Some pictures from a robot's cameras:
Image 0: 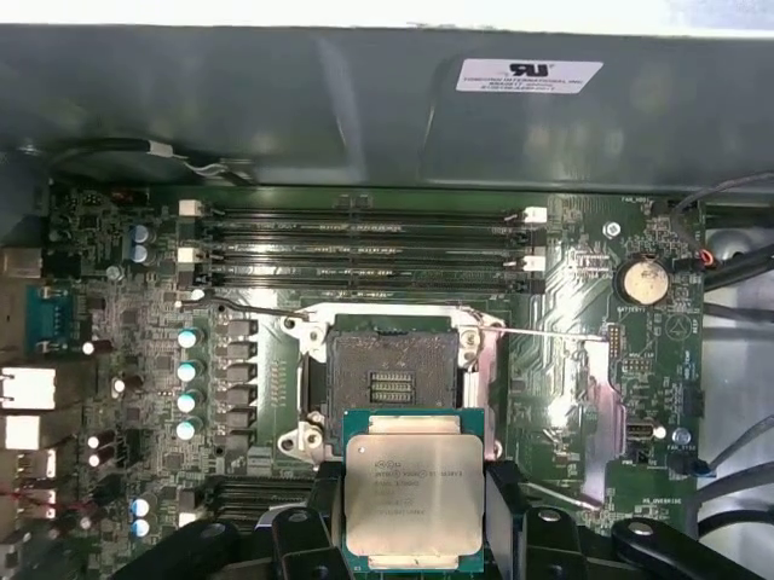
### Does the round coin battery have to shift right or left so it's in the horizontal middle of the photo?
left

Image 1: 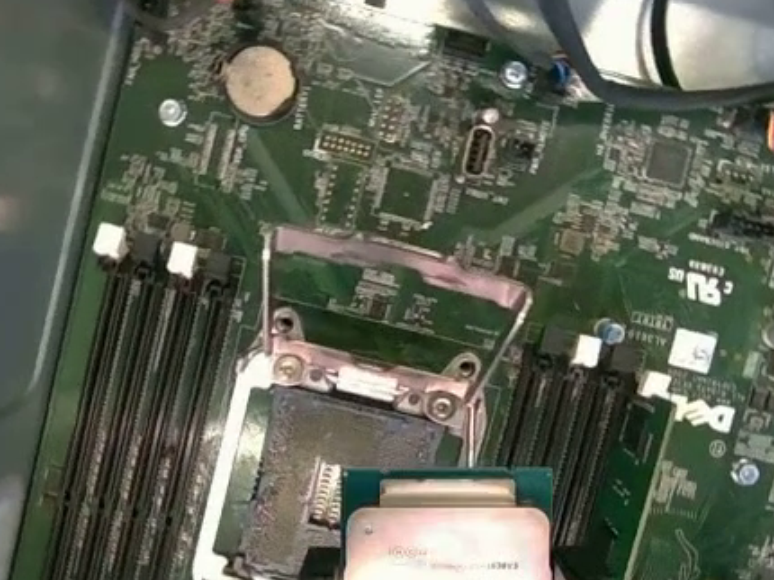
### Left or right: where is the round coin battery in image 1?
left

